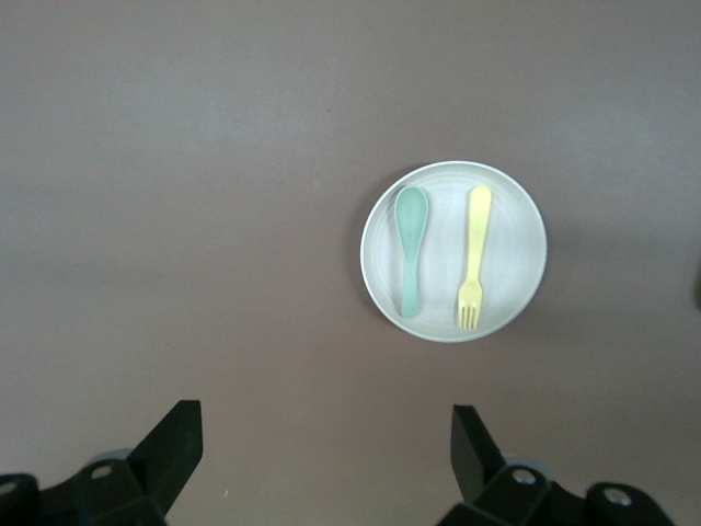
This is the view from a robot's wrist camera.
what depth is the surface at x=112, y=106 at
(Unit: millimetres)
467 mm
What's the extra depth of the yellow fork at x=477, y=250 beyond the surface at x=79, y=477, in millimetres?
370 mm
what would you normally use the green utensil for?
it's a spoon, used for scooping up and eating food.
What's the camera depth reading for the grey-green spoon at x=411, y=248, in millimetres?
472 mm
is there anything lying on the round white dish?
yes, there is
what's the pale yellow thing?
a fork
